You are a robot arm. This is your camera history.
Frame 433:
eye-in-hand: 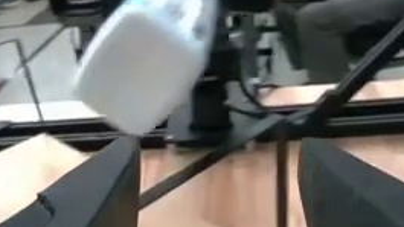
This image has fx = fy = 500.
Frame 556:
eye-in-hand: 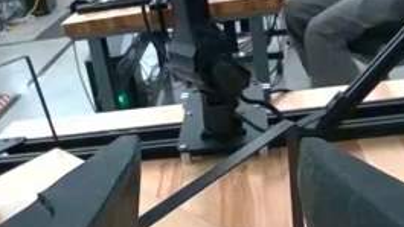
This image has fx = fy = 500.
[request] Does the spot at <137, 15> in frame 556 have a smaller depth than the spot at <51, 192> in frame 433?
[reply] No
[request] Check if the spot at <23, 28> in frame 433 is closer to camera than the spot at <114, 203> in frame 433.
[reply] No
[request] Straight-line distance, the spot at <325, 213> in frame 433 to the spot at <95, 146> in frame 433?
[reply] 64.2 cm
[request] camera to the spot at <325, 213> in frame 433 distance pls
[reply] 9.3 cm
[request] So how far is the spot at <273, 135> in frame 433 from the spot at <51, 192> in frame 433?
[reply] 62.6 cm
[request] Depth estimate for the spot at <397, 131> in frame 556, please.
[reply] 67.3 cm
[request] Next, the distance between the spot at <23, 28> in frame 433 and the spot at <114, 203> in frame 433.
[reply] 494.6 cm
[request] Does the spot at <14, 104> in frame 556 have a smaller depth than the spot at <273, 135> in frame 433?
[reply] No
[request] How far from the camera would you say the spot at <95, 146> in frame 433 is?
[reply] 71.0 cm
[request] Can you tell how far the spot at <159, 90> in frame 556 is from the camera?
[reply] 263.9 cm
